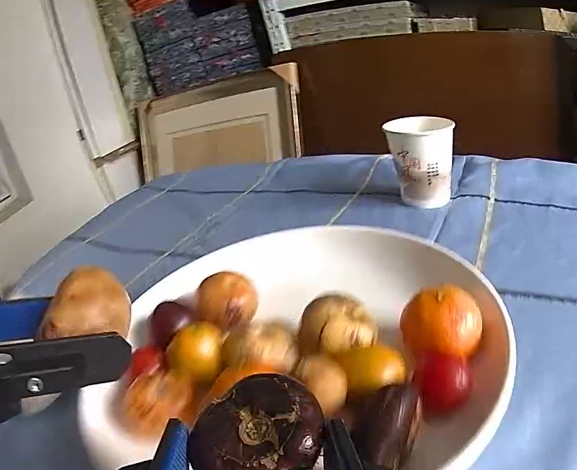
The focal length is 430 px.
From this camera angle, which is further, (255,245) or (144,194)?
(144,194)

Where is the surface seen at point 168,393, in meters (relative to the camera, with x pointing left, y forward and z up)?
(0.065, 0.212, -0.083)

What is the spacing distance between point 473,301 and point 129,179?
5.301 ft

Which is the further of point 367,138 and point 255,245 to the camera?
point 367,138

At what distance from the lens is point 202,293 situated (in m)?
0.287

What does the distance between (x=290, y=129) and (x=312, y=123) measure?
7.9cm

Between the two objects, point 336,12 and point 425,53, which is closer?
point 425,53

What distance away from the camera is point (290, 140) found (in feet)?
4.368

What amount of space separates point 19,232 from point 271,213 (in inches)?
45.22

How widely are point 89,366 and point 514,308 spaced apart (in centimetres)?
26.8

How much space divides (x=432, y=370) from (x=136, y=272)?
1.106 feet

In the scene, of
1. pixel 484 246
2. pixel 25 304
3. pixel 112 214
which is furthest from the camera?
pixel 112 214

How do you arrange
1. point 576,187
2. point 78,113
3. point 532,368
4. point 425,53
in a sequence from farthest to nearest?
point 78,113 → point 425,53 → point 576,187 → point 532,368

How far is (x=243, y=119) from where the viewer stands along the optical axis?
138.4 centimetres

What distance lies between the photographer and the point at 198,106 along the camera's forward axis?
144.9 centimetres

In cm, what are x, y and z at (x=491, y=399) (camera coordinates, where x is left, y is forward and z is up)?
(-9.6, 17.1, -7.1)

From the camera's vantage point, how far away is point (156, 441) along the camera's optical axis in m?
0.205

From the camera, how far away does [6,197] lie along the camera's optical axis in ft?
4.157

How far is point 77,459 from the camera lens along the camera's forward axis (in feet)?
0.723

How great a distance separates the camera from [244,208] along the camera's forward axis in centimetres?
52.4

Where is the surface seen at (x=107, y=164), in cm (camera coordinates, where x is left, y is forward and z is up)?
(68.6, 153.9, 29.5)

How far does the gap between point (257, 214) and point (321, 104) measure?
2.980 ft

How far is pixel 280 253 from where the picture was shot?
1.138ft
